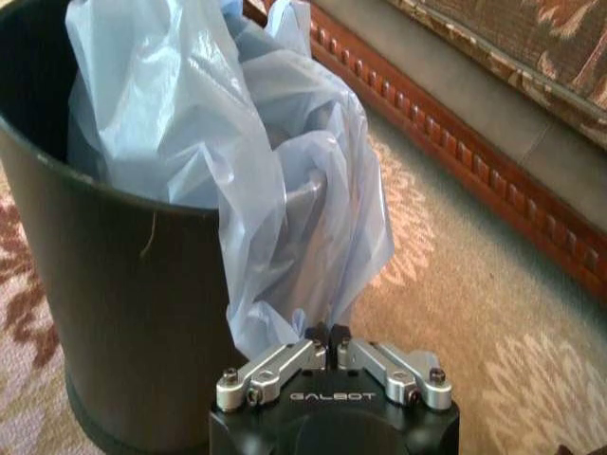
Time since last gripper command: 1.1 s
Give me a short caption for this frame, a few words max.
Gripper at a lined trash bin

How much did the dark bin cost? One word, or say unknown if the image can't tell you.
Unknown

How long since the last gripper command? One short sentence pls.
It has been 1.1 s since the last gripper command.

closer to camera: pixel x=386, y=394 or the garbage bag near x=238, y=151?
pixel x=386, y=394

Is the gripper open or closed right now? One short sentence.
The gripper is closed, with its fingertips close together.

